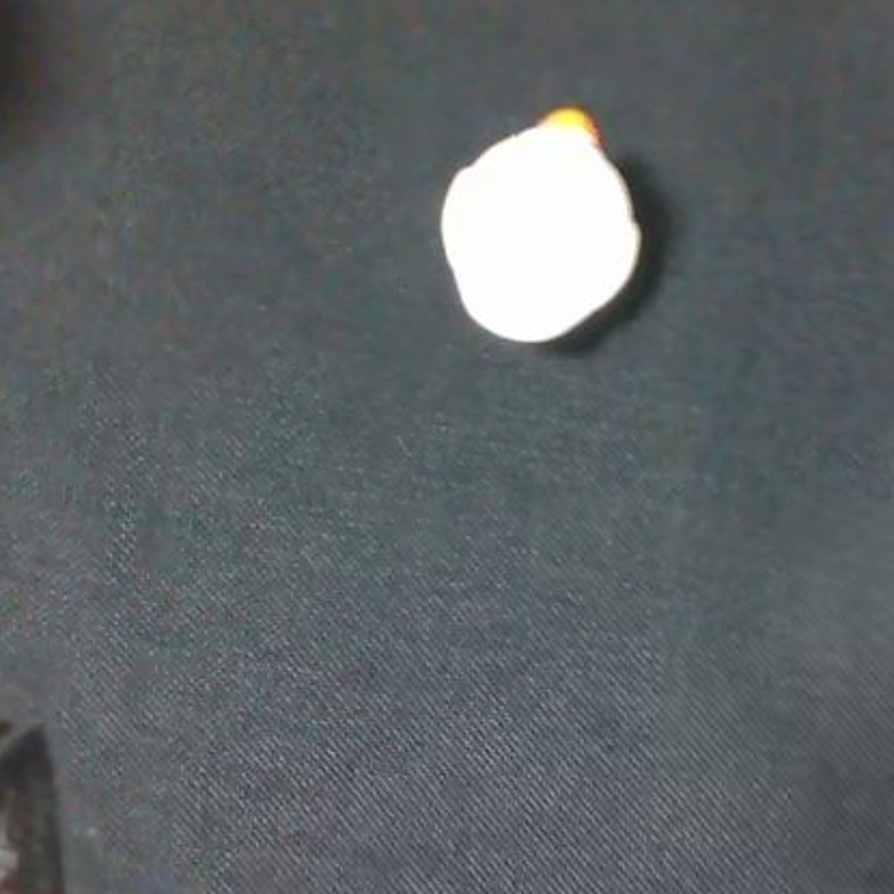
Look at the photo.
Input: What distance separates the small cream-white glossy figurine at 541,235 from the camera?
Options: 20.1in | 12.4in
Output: 12.4in
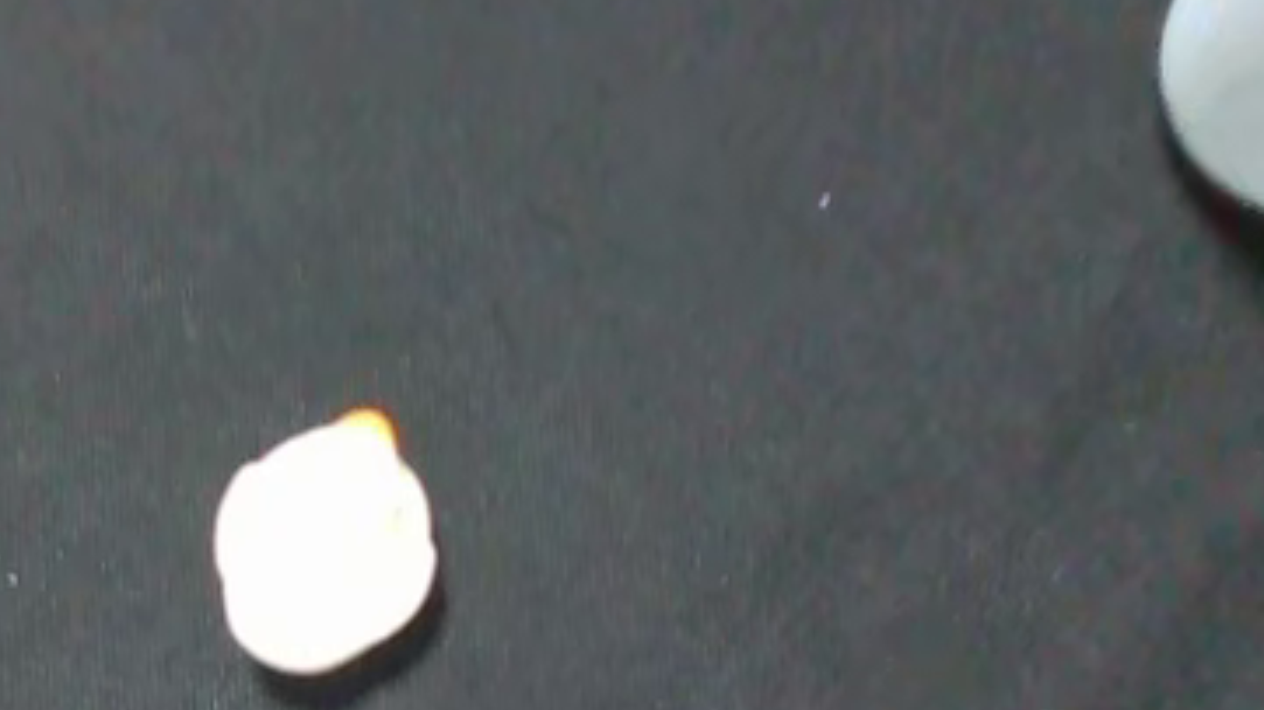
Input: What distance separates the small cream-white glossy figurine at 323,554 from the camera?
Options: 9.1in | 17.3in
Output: 17.3in
